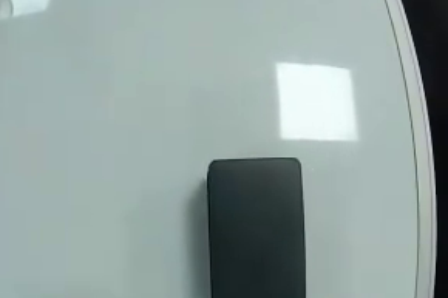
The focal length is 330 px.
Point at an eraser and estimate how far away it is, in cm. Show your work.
Position in the image: (258, 264)
Endpoints: (210, 266), (305, 262)
Apparent size = sqrt((305 - 210)^2 + (266 - 262)^2) = 95 px
Real size ≈ 4.6 cm
Depth = focal length * real size / apparent size = 330 * 4.6 / 95 = 16.0 cm
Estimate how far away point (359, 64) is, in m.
0.202
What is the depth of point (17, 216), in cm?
19.7
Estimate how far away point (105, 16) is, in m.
0.209
